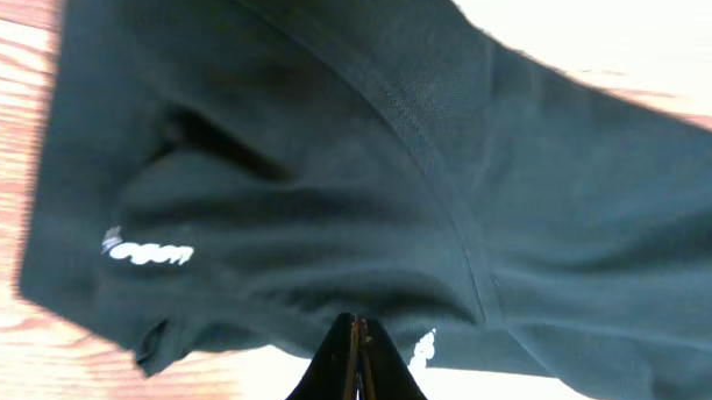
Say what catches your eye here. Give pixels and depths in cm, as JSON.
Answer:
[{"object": "black shirt", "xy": [336, 198], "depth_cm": 18.2}]

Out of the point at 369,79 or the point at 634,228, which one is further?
the point at 634,228

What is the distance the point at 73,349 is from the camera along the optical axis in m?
0.232

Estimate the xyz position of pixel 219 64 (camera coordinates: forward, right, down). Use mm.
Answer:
(154, -56, -55)

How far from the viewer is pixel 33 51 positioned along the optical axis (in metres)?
0.150

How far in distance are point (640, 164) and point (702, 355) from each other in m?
0.158

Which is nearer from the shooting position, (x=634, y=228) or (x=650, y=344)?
(x=634, y=228)

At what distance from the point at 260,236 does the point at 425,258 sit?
0.281 ft

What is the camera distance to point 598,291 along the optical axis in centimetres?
21.0

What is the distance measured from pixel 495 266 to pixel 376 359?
0.152 meters

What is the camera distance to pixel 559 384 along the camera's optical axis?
25.9 centimetres

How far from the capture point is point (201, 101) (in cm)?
16.0

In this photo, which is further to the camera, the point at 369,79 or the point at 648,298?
the point at 648,298

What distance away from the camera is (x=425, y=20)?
0.481 ft

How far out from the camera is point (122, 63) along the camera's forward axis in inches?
6.01

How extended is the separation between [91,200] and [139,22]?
0.295ft

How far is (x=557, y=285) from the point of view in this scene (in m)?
0.208

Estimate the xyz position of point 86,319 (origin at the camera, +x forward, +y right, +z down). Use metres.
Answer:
(0.220, -0.157, 0.069)
